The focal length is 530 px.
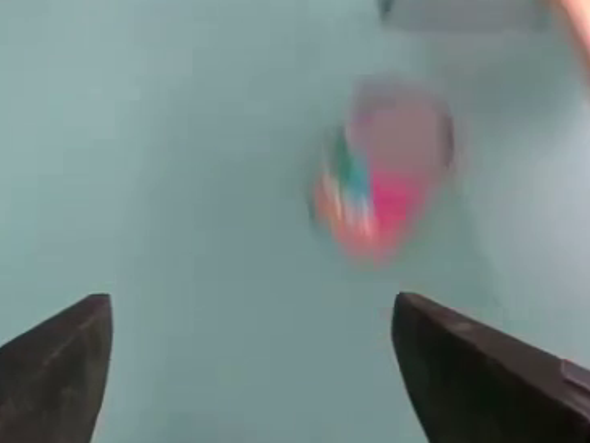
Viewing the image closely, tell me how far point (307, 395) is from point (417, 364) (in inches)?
8.21

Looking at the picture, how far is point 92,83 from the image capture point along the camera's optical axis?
37.1 cm

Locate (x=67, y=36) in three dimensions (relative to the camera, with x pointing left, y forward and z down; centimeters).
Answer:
(17.6, 38.8, -14.3)

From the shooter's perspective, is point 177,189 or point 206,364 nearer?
point 206,364

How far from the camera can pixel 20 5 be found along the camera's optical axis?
1.296ft

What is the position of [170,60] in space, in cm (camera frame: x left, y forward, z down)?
(9.5, 39.5, -12.3)

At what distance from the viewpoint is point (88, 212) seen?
0.32 meters

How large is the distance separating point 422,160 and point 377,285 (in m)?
0.09

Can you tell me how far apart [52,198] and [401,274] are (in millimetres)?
227

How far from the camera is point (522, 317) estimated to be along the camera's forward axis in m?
0.35

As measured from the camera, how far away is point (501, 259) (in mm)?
365

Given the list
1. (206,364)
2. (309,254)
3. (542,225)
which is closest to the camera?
(206,364)

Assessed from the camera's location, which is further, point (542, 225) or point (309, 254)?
point (542, 225)

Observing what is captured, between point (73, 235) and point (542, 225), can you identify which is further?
point (542, 225)

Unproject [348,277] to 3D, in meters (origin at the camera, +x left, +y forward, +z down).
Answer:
(-0.032, 0.336, 0.035)

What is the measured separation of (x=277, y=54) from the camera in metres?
0.42

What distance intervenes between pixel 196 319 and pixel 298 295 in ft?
0.21

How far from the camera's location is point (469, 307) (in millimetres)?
343

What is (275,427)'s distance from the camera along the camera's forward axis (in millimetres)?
283

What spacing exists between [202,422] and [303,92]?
247mm

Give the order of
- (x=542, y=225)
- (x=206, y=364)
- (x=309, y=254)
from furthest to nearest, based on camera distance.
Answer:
(x=542, y=225), (x=309, y=254), (x=206, y=364)

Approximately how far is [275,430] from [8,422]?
242mm

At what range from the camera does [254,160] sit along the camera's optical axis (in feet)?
1.20
